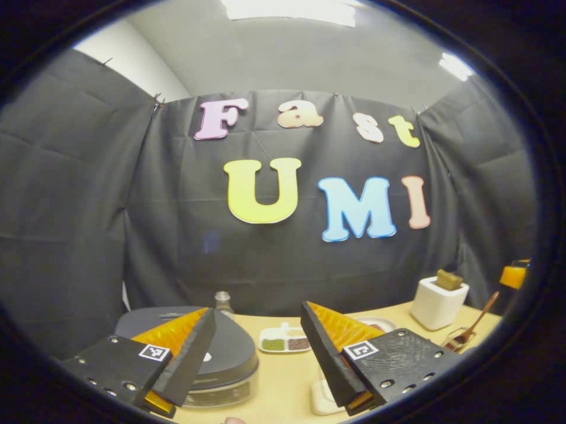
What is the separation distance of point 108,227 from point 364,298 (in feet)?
4.213

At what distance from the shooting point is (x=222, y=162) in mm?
882

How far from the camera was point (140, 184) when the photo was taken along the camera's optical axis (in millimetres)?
770

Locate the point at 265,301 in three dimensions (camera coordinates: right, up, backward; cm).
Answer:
(-6.5, -45.3, -74.8)

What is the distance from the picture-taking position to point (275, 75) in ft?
6.750

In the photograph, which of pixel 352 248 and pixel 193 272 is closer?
pixel 193 272

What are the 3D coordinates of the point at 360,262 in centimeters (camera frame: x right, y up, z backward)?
(37.6, -26.9, -81.5)

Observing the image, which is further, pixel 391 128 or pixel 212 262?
pixel 391 128

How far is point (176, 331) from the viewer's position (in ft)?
0.285

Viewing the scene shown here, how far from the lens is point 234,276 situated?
2.477ft

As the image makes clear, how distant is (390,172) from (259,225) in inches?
30.56

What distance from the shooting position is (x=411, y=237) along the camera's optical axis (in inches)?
33.67

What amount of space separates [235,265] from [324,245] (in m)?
0.406

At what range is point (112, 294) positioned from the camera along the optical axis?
19.17 inches

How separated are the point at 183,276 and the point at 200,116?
1.047 meters

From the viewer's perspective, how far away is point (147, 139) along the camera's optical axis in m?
0.849

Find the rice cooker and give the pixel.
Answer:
(219, 359)

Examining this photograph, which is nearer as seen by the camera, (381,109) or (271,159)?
(271,159)
